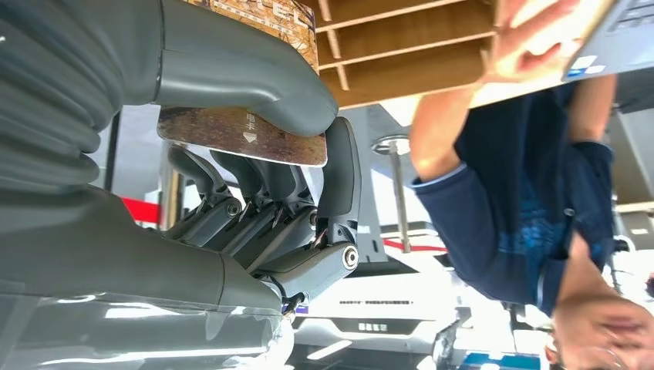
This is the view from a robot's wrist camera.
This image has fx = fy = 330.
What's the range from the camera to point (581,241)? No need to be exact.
0.57 meters
